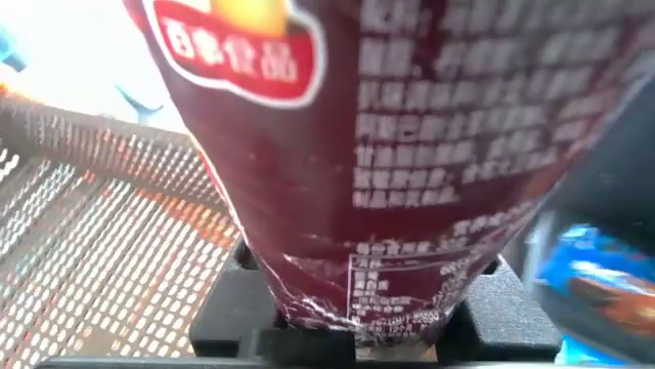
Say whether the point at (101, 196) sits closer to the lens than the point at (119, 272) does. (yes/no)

No

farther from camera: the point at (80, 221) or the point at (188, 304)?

The point at (80, 221) sits farther back.

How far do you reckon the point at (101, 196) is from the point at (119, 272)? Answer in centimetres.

It comes to 9.5 centimetres.

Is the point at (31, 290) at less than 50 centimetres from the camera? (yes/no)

Yes

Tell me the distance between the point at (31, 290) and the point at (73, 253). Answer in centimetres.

approx 4.4 centimetres

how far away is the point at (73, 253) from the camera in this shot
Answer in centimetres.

Approximately 31.9 centimetres.

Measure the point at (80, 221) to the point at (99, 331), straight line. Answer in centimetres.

The distance is about 12.1 centimetres.

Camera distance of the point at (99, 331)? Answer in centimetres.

Close to 27.6 centimetres.

